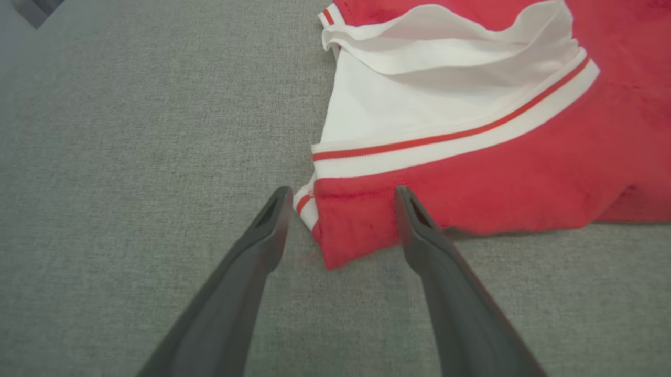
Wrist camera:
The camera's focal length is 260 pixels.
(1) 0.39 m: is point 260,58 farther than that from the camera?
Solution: No
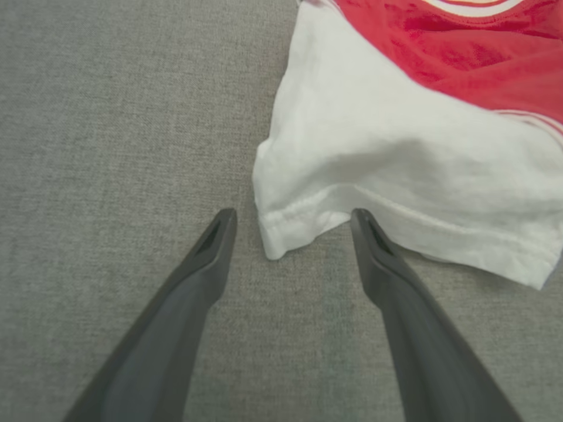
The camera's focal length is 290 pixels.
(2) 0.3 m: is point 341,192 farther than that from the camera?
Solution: No
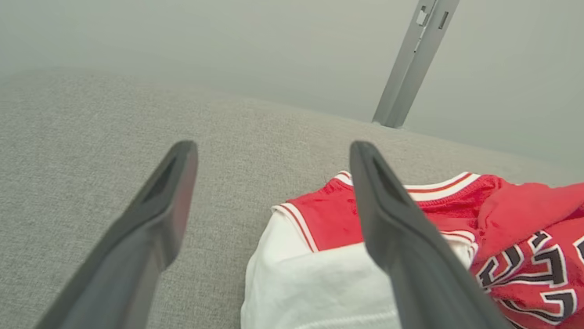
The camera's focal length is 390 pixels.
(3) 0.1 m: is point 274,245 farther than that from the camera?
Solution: Yes
